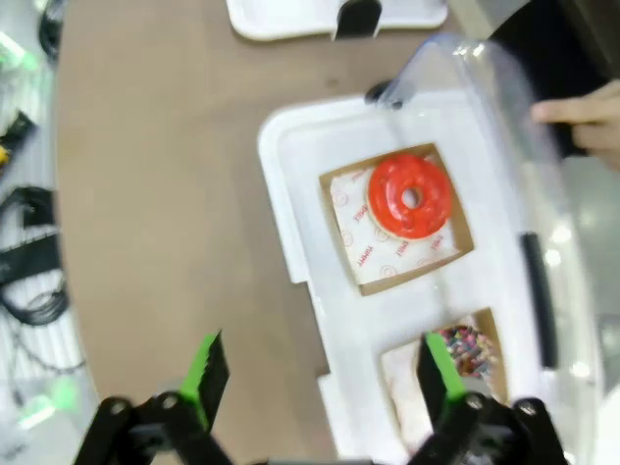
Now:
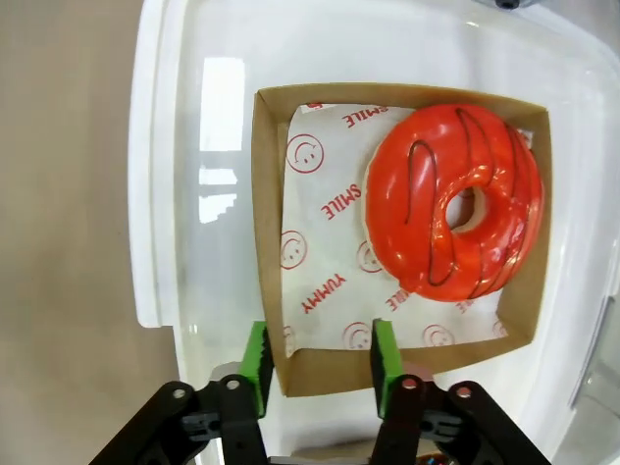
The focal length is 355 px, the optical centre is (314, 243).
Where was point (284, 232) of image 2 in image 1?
[341, 231]
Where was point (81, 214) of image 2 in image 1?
[245, 249]
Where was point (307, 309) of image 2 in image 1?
[360, 264]
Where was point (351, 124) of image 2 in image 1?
[354, 180]
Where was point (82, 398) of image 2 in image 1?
[252, 357]
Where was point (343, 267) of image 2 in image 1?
[370, 242]
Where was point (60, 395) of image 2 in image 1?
[236, 362]
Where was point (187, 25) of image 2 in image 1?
[279, 156]
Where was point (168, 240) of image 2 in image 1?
[298, 242]
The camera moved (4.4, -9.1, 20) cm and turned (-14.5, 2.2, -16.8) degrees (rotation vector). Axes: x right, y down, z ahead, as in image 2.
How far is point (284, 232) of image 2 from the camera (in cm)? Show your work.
In image 1: (341, 231)
Lens distortion: small
Without the rotation = (341, 231) rotated by (14.5, -2.2, 16.8) degrees = (344, 147)
Shift in y = 147 - 232 = -85 px
Pixels from centre = 147 - 243 = -96 px
Depth = (focal length · move down - pixels from centre · move ahead) / shift = (355 · (-9.1) - (-96) · 20) / (-85) = (-3230.5 - (-1920)) / (-85) = -1310.5 / (-85) = 15.4 cm
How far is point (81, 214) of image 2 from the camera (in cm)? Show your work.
In image 1: (245, 249)
Lens distortion: too large to triangulate
Depth ≈ 14.9 cm
